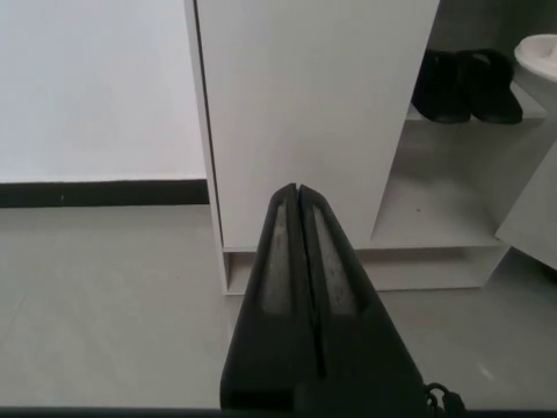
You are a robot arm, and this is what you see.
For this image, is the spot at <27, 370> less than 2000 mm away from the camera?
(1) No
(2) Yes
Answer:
(2)
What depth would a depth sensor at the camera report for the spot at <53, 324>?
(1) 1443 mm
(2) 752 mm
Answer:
(2)
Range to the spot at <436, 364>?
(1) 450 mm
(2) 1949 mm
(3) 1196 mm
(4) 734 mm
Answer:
(4)
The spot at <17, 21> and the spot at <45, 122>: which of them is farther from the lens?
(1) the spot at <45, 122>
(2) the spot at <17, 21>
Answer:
(1)
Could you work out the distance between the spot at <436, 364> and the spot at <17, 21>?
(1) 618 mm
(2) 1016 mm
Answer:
(2)
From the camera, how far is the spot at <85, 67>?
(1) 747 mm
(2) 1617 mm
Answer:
(1)
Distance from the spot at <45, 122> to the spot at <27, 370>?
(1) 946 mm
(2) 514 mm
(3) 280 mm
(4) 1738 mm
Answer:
(2)
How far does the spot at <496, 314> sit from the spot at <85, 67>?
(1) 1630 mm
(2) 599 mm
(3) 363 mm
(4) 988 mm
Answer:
(4)
